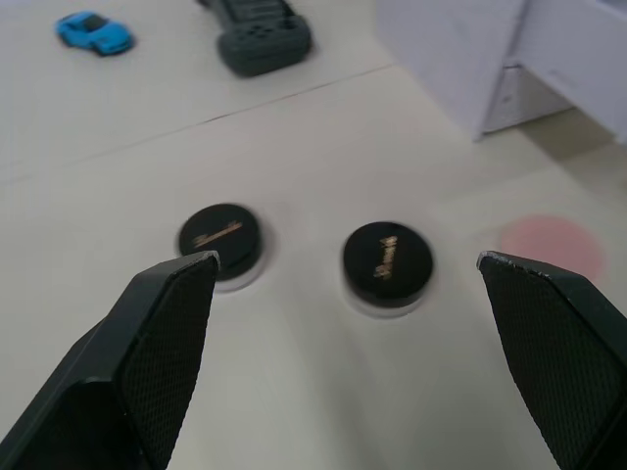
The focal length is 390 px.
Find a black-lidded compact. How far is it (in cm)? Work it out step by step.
Position in the image: (386, 257)
Edges: (388, 221), (388, 317)
Apparent size = 317 − 221 = 96 px
Real size ≈ 5.6 cm
Distance = focal length × real size ÷ apparent size = 390 × 5.6 ÷ 96 = 22.8 cm
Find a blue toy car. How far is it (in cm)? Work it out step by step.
Position in the image: (83, 29)
Edges: (57, 22), (133, 44)
Apparent size = √((133 − 57)² + (44 − 22)²) = 79 px
Real size ≈ 8.0 cm
Distance = focal length × real size ÷ apparent size = 390 × 8.0 ÷ 79 = 39.5 cm
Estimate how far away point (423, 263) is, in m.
0.215
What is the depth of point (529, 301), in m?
0.079
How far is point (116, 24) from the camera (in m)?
0.418
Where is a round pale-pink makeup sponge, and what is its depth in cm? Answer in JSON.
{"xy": [550, 239], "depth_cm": 23.3}
